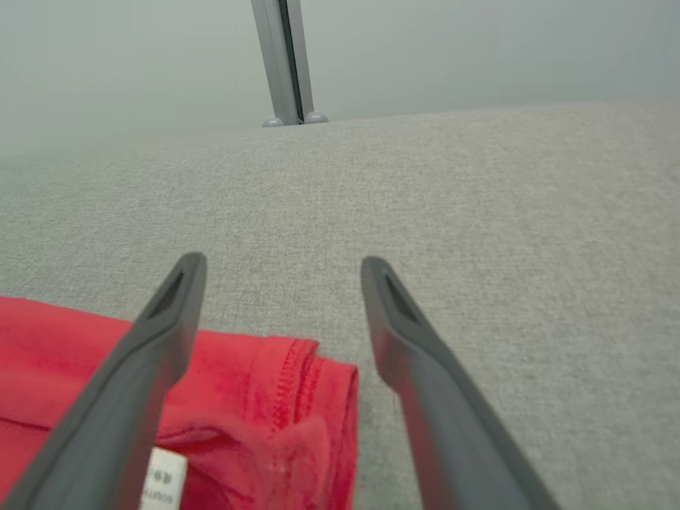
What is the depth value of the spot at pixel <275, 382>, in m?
It's about 0.142 m away.
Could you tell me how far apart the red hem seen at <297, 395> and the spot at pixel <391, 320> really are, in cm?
approx 6.9 cm
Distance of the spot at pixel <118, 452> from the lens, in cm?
Somewhere near 5.7 cm.
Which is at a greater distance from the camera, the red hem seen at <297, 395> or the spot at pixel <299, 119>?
the spot at pixel <299, 119>
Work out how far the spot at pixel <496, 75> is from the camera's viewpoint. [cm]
Close to 56.3 cm.
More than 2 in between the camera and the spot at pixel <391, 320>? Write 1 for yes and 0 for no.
1
